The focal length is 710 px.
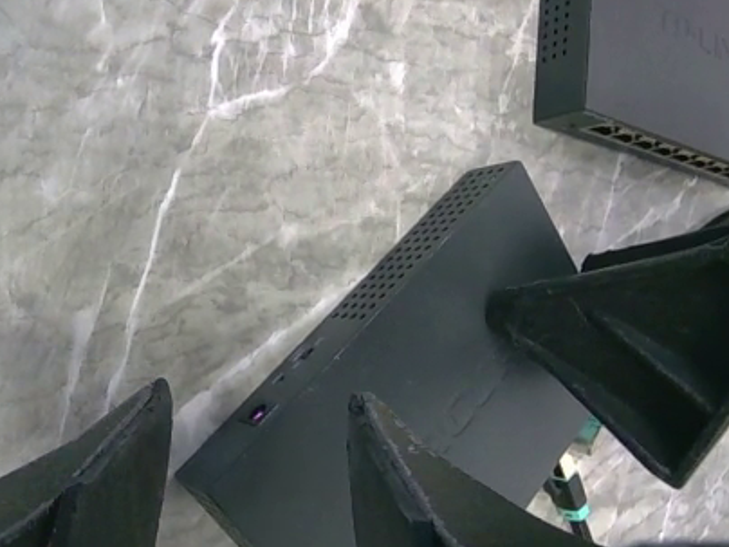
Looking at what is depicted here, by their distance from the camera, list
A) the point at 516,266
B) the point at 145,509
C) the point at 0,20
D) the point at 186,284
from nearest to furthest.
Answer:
the point at 145,509, the point at 0,20, the point at 186,284, the point at 516,266

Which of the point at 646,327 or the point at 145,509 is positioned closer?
the point at 145,509

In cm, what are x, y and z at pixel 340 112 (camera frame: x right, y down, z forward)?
(-0.9, -5.4, 24.5)

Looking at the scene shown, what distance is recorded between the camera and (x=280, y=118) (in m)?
0.231

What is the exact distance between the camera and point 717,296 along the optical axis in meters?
0.197

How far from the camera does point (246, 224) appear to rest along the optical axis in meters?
0.221

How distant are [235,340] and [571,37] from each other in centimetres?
18.1

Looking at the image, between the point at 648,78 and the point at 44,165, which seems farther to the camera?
the point at 648,78

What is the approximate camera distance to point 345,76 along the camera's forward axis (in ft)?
0.810

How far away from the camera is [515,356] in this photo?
0.834 feet

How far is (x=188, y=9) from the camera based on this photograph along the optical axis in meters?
0.213

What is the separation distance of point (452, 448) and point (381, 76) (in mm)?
131

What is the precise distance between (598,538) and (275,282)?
0.201 m

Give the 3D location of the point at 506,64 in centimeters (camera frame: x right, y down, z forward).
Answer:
(5.6, -8.3, 29.5)

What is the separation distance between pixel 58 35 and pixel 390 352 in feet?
0.436

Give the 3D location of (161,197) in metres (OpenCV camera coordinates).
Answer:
(-0.060, -0.022, 0.205)

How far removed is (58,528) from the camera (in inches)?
2.93

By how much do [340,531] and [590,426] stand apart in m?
0.125

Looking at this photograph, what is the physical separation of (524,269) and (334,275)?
0.068m

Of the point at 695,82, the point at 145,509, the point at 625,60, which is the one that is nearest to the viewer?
the point at 145,509

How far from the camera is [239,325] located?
218mm

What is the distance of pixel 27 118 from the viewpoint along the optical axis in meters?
0.183

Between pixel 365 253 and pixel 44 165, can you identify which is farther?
pixel 365 253
